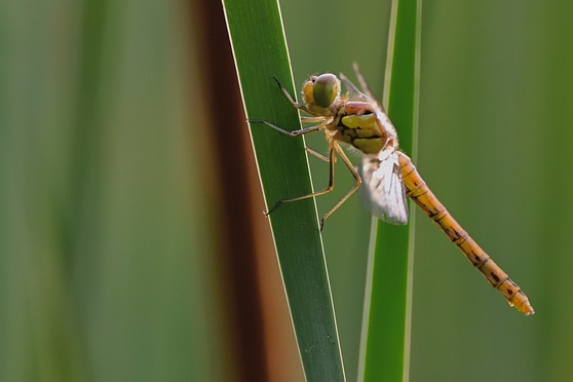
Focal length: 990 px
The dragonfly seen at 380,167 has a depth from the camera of 116 millimetres.
